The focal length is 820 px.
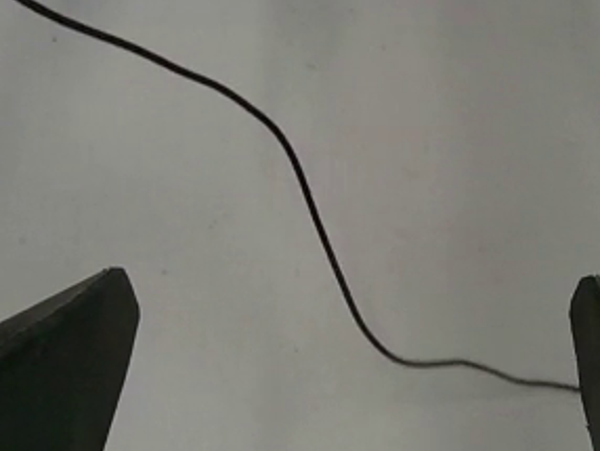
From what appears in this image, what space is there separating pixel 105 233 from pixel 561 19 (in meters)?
0.301

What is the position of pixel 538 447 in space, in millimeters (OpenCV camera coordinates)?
(111, 104, 376)

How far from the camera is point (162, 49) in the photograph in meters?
0.451

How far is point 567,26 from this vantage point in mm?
494

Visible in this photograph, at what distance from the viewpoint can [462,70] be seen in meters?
0.469

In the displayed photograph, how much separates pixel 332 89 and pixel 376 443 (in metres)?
0.192

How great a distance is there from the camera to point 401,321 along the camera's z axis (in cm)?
39.7

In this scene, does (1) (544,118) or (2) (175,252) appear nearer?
(2) (175,252)

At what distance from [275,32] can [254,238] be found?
0.422 ft

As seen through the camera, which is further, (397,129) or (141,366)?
(397,129)

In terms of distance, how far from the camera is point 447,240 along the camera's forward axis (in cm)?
41.9

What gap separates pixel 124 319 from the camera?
15.4 centimetres

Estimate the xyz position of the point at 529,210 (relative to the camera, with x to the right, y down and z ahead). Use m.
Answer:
(0.124, -0.008, 0.432)

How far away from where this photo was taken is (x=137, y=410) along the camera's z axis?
36.6 cm

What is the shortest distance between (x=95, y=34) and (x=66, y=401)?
0.356 metres

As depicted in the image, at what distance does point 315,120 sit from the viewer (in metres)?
0.442

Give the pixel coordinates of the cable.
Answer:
(282, 141)

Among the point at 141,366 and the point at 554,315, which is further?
the point at 554,315
